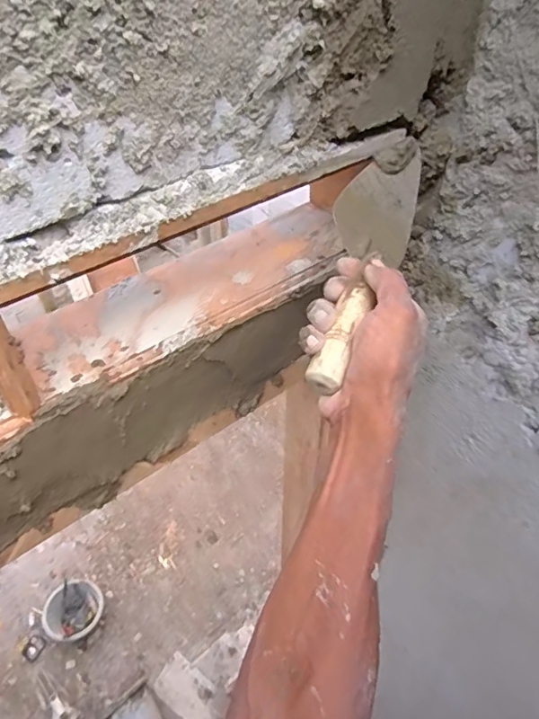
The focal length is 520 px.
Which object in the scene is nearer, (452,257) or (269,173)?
(269,173)

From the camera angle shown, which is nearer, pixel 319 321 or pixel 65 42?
pixel 65 42

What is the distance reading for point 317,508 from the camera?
36.4 cm

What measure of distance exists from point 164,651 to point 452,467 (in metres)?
2.244

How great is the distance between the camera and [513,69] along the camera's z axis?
19.96 inches

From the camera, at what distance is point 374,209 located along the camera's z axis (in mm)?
498

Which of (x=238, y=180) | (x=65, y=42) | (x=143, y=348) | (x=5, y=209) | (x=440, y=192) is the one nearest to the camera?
(x=65, y=42)

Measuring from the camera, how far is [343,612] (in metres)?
0.321

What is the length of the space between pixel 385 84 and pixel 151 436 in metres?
0.425

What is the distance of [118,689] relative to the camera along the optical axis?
7.993 feet

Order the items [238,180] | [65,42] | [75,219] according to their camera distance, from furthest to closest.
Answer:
[238,180] → [75,219] → [65,42]

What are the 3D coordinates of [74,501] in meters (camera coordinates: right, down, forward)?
(-0.204, 0.148, 0.543)

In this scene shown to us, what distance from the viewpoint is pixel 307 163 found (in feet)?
1.626

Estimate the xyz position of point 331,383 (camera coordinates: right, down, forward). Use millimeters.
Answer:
(46, 18, 382)

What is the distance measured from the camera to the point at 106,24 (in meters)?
0.329

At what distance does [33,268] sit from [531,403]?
576 mm

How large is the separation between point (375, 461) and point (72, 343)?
0.317m

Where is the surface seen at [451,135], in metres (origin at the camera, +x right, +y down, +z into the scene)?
(0.206, -0.253, 0.586)

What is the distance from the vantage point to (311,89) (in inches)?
18.28

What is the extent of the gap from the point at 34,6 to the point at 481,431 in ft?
2.274

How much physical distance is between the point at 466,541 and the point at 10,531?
28.40 inches

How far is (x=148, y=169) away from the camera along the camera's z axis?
40.7cm
